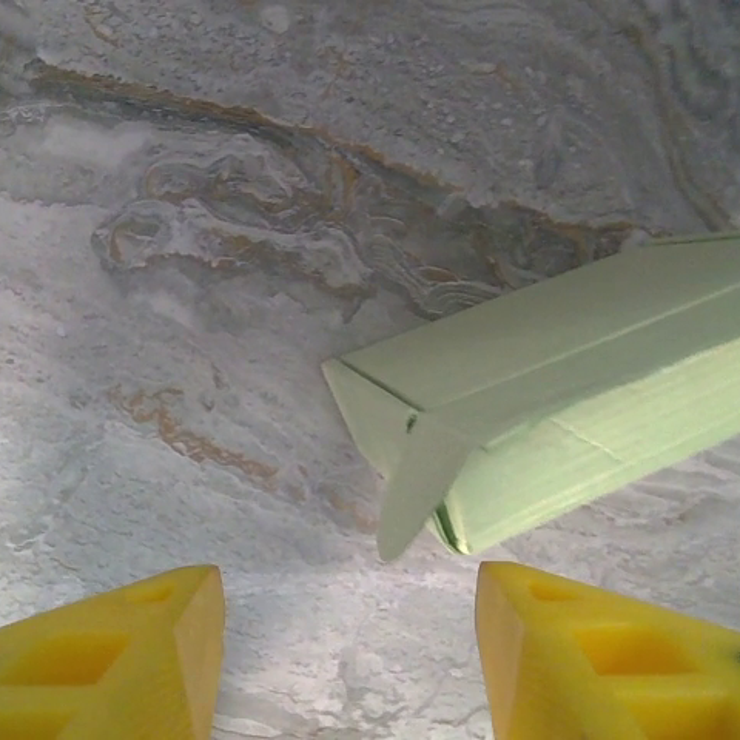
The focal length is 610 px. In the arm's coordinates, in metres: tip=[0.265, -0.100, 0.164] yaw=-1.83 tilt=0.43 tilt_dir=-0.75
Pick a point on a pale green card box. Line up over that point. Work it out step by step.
Pale green card box: pixel (521, 407)
Where the gripper would land: (268, 432)
Gap right in the image ≈ 0.051 m
Gap up in the image ≈ 0.022 m
Image right, in the arm's axes = (cos(yaw), sin(yaw)) = (cos(-1.83), sin(-1.83)) = (-0.256, -0.967)
Image up, in the arm's axes = (-sin(yaw), cos(yaw)) = (0.967, -0.256)
Move = gap right × image right + gap up × image up = 0.051 × (-0.256, -0.967) + 0.022 × (0.967, -0.256) = (0.008, -0.055) m
Goal = tip + move = (0.265, -0.100) + (0.008, -0.055) = (0.273, -0.155) m
Distance to move = √(0.008² + (-0.055)²) = 0.056 m
Lined up before the move (within 0.02 m)? 0.056 ≥ 0.02, so no
